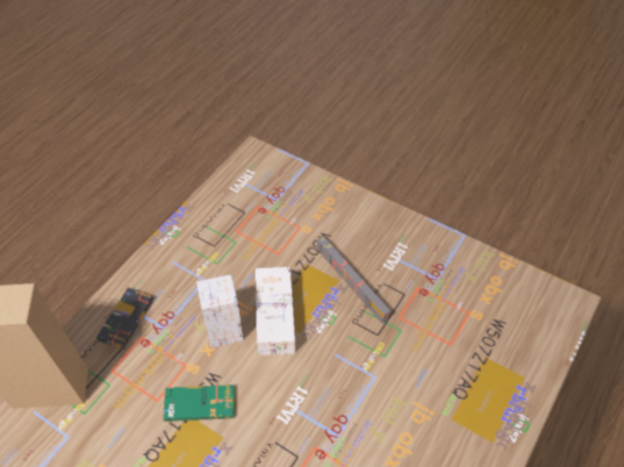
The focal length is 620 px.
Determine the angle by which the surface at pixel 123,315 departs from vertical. 90 deg
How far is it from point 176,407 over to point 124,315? 15.1 cm
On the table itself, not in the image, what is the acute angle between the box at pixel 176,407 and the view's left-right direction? 4 deg
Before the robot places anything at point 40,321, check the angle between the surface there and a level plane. 90 deg
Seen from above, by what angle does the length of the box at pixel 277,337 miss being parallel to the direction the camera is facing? 6 deg
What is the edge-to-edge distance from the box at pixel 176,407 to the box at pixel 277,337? 5.4 cm
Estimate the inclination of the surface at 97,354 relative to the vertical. 90 deg
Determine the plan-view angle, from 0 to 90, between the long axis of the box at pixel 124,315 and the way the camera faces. 18 deg
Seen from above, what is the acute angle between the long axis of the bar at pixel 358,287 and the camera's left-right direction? 55 deg
